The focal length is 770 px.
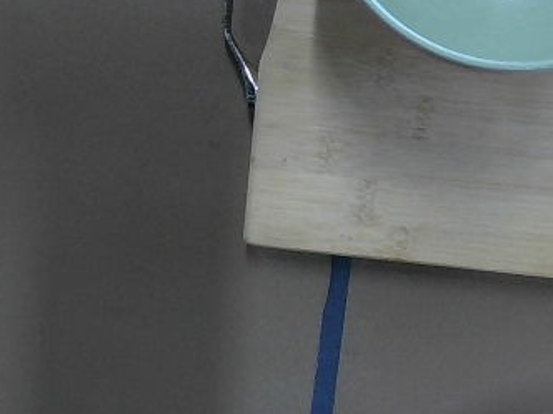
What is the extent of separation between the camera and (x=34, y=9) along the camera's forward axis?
0.34m

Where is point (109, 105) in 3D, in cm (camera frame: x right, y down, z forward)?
(-7.4, -4.5, 34.5)

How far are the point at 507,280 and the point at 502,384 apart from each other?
0.155 feet

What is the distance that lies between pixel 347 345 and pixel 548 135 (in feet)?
0.42

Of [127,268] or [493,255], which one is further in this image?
[127,268]

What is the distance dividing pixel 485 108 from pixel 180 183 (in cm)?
13.7

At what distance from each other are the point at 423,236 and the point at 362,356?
2.42 inches

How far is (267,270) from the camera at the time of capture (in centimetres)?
34.7

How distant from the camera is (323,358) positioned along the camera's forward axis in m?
0.35

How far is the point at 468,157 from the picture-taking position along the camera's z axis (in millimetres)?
326

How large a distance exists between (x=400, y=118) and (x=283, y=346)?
11.4cm

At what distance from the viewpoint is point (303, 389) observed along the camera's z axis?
35.2cm

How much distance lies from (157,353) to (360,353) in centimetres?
9.1

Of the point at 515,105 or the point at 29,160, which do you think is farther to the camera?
the point at 29,160

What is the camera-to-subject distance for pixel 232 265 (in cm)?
34.8

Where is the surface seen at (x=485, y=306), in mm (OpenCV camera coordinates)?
(93, 44, 340)

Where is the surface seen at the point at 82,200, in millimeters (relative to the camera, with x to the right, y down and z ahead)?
(-86, -3, 351)

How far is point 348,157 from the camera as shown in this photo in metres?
0.33

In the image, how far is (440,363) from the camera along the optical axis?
34.5 centimetres

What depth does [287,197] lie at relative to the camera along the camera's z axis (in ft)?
1.10
